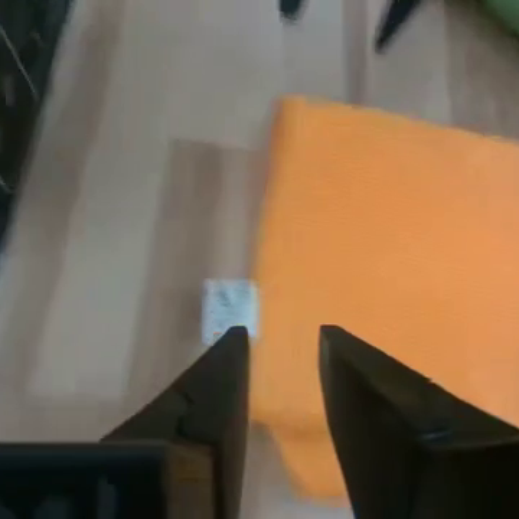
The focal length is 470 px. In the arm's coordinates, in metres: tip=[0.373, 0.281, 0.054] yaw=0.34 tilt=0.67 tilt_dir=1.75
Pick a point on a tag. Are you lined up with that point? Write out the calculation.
Tag: pixel (232, 306)
Spot straight below the gripper: (241, 367)
Error right in the image ≈ -0.003 m
Error up in the image ≈ 0.023 m
Image right, in the arm's axes = (cos(yaw), sin(yaw)) = (cos(0.34), sin(0.34)) = (0.943, 0.333)
Image up, in the arm's axes = (-sin(yaw), cos(yaw)) = (-0.333, 0.943)
Move = error right · image right + error up · image up = -0.003 · (0.943, 0.333) + 0.023 · (-0.333, 0.943) = (-0.010, 0.021) m
Target = tip + move = (0.373, 0.281) + (-0.010, 0.021) = (0.363, 0.302) m
Length of the move = √((-0.010)² + 0.021²) = 0.023 m
Lined up (within 0.02 m)? 0.023 ≥ 0.02, so no
